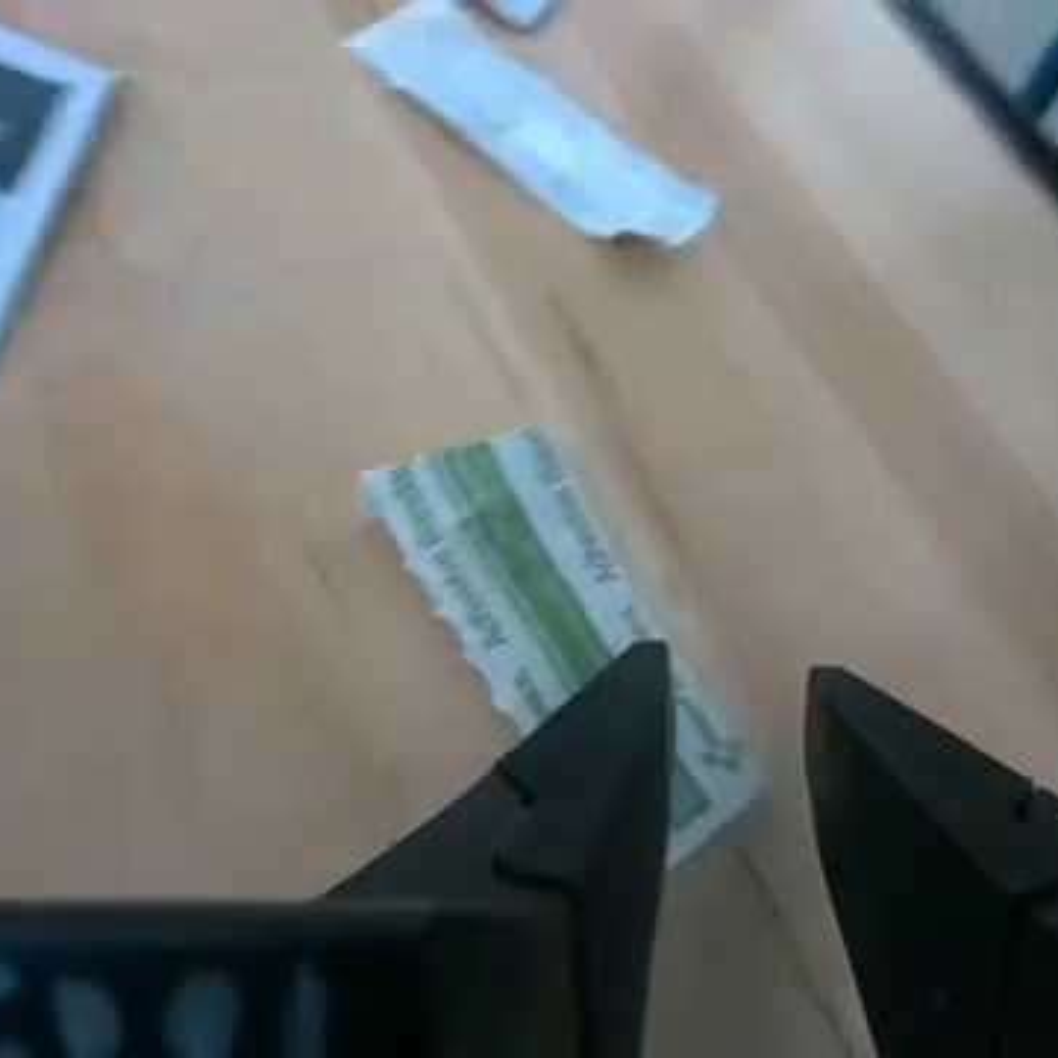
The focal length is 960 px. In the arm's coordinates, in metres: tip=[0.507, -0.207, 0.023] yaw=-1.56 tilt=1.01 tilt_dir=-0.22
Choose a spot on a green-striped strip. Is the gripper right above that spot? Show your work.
Green-striped strip: pixel (548, 601)
Going straight down, the gripper lands at: (714, 717)
Error right in the picture ≈ -0.022 m
Error up in the picture ≈ 0.011 m
Picture right, in the arm's axes = (cos(yaw), sin(yaw)) = (cos(-1.56), sin(-1.56)) = (0.011, -1.000)
Picture up, in the arm's axes = (-sin(yaw), cos(yaw)) = (1.000, 0.011)
Move = error right × picture right + error up × picture up = -0.022 × (0.011, -1.000) + 0.011 × (1.000, 0.011) = (0.011, 0.022) m
Target = tip + move = (0.507, -0.207) + (0.011, 0.022) = (0.518, -0.185) m
Length of the move = √(0.011² + 0.022²) = 0.025 m
Lined up (within 0.02 m)? 0.025 ≥ 0.02, so no
